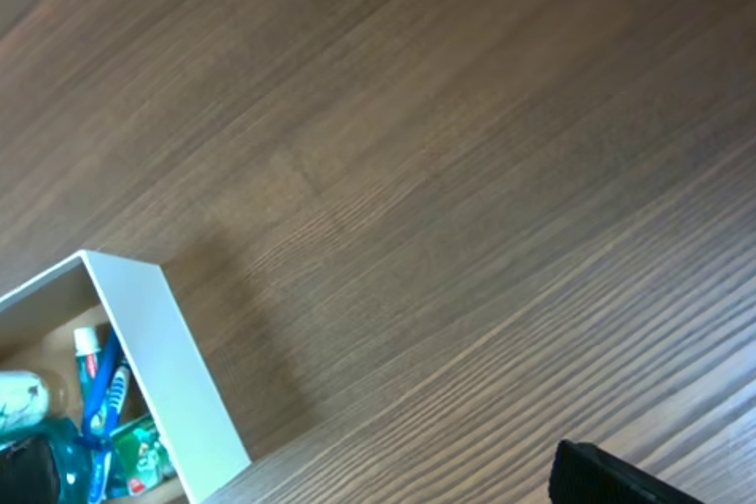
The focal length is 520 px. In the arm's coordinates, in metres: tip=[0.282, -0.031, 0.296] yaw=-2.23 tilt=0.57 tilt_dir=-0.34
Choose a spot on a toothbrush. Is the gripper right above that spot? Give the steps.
Toothbrush: pixel (118, 387)
Where the gripper would land: (396, 362)
Gap right in the picture ≈ -0.224 m
Gap up in the picture ≈ -0.024 m
Picture right, in the arm's axes = (cos(yaw), sin(yaw)) = (cos(-2.23), sin(-2.23)) = (-0.612, -0.790)
Picture up, in the arm's axes = (-sin(yaw), cos(yaw)) = (0.790, -0.612)
Move = gap right * picture right + gap up * picture up = -0.224 * (-0.612, -0.790) + (-0.024) * (0.790, -0.612) = (0.118, 0.192) m
New position = tip + move = (0.282, -0.031) + (0.118, 0.192) = (0.400, 0.161) m
Length of the move = sqrt(0.118^2 + 0.192^2) = 0.225 m
Lined up (within 0.02 m)? 0.225 >= 0.02, so no
